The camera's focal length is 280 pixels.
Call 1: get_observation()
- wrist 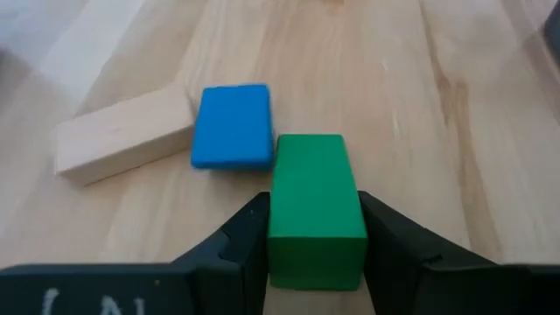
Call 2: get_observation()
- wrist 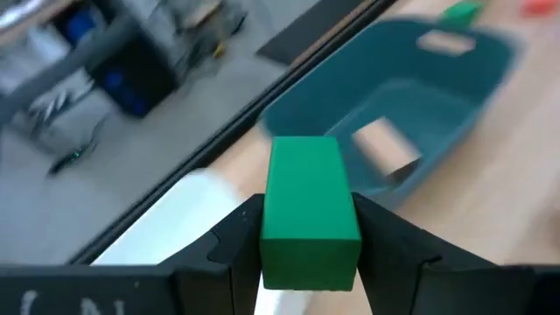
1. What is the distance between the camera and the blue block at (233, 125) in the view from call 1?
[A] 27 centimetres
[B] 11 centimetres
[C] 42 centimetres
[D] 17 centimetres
[B]
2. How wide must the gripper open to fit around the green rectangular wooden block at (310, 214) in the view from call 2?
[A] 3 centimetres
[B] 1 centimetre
[A]
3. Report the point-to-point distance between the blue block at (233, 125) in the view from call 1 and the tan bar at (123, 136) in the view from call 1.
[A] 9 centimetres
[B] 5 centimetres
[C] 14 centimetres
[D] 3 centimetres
[B]
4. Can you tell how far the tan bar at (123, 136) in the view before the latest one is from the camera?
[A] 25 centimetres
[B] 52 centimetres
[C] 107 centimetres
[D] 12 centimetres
[D]
